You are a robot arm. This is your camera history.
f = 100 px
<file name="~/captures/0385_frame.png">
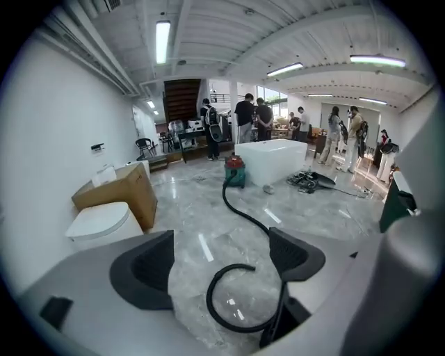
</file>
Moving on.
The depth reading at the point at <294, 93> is 4.03 meters.
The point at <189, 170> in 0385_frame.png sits 2.44 meters from the camera.
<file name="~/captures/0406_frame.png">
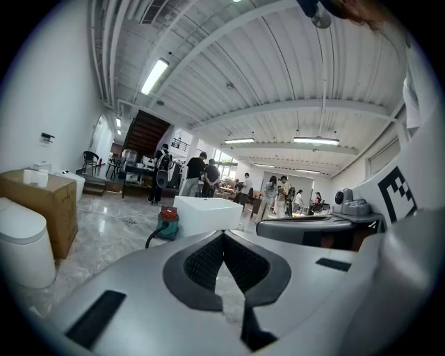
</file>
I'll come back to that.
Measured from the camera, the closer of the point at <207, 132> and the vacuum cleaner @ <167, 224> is the vacuum cleaner @ <167, 224>.
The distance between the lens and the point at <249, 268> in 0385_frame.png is 0.63 meters.
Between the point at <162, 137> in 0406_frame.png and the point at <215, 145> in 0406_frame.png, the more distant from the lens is the point at <215, 145> in 0406_frame.png.
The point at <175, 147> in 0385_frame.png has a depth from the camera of 3.78 meters.
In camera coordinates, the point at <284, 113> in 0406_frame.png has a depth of 2.00 meters.
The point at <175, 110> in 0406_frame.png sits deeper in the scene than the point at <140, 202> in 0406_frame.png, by 0.53 meters.
